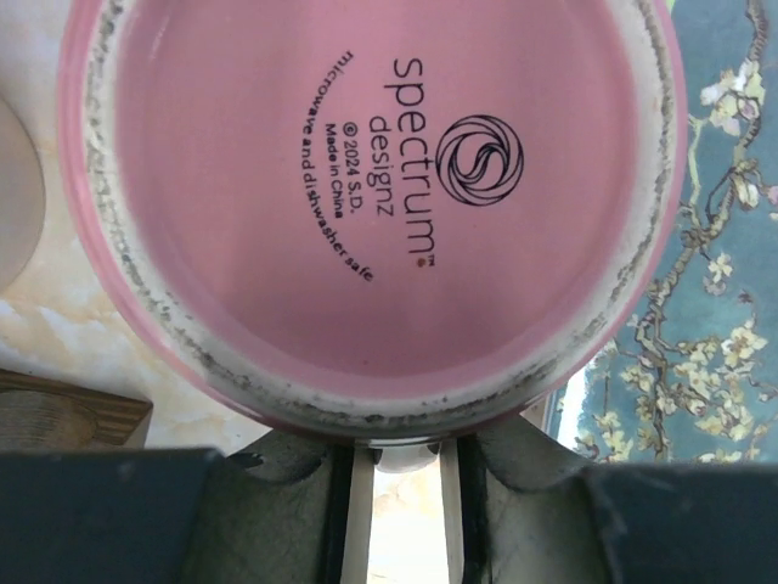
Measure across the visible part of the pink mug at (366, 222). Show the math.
Real size: about 9.0 cm
Edge pixels: (75, 222), (671, 222)
Size in pixels = 671 - 75 = 596 px
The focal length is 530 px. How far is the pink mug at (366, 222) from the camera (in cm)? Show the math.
Depth = focal length * real size / size in pixels = 530 * 9.0 / 596 = 8.0 cm
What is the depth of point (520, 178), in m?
0.082
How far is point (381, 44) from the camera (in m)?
0.077
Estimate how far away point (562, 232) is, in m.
0.083
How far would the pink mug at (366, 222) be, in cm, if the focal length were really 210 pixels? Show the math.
Depth = focal length * real size / size in pixels = 210 * 9.0 / 596 = 3.2 cm
